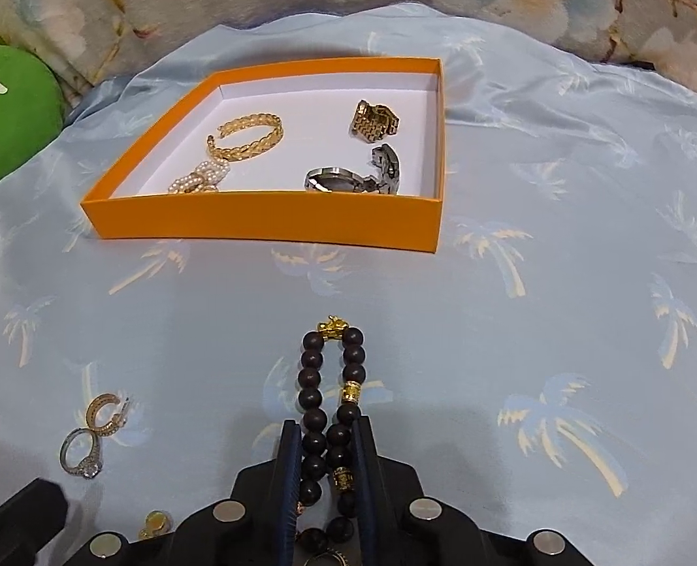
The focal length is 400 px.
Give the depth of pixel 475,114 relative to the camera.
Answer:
298 mm
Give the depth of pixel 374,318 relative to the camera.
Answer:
162 mm
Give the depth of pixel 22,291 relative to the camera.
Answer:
197 mm
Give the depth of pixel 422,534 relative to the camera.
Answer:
67 mm
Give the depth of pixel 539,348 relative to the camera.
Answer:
146 mm
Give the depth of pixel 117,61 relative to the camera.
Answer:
425 mm
